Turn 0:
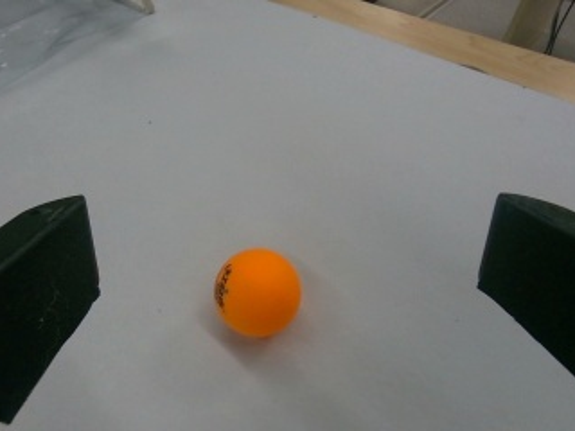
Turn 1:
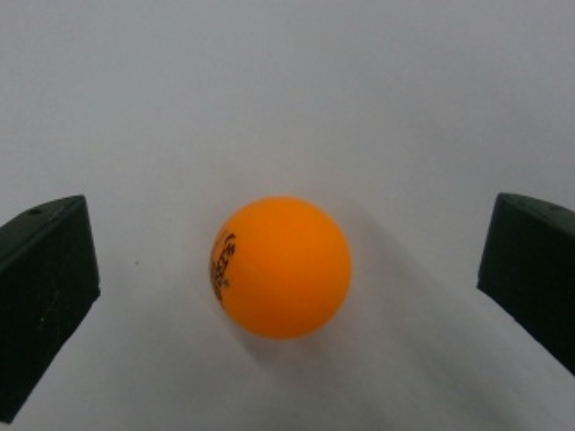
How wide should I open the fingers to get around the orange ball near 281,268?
~3.8 cm.
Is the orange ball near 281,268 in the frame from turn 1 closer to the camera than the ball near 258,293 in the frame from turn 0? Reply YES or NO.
YES.
